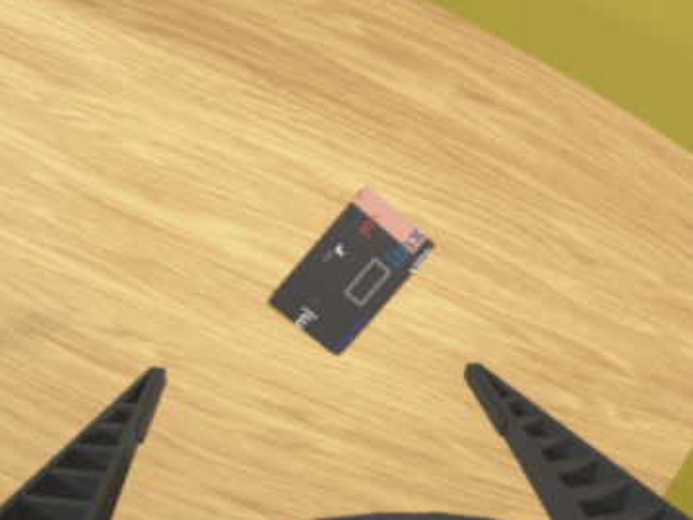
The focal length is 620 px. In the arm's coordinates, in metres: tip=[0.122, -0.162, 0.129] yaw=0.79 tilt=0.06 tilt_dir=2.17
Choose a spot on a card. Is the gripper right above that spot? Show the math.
Card: pixel (352, 272)
Going straight down, the gripper lands at: (294, 247)
Offset right in the image ≈ 0.032 m
Offset up in the image ≈ -0.014 m
Image right, in the arm's axes = (cos(yaw), sin(yaw)) = (cos(0.79), sin(0.79)) = (0.704, 0.710)
Image up, in the arm's axes = (-sin(yaw), cos(yaw)) = (-0.710, 0.704)
Move = offset right × image right + offset up × image up = 0.032 × (0.704, 0.710) + (-0.014) × (-0.710, 0.704) = (0.032, 0.013) m
Target = tip + move = (0.122, -0.162) + (0.032, 0.013) = (0.154, -0.149) m
Distance to move = √(0.032² + 0.013²) = 0.035 m
Lined up (within 0.02 m)? 0.035 ≥ 0.02, so no
